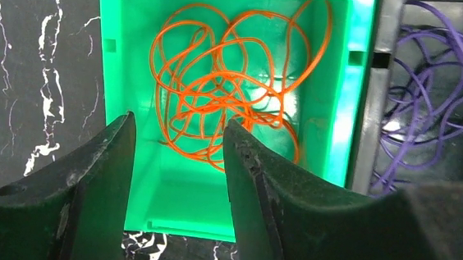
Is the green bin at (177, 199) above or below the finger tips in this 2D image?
below
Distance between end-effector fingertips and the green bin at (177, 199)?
~4.9in
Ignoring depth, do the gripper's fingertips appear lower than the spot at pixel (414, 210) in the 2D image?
no
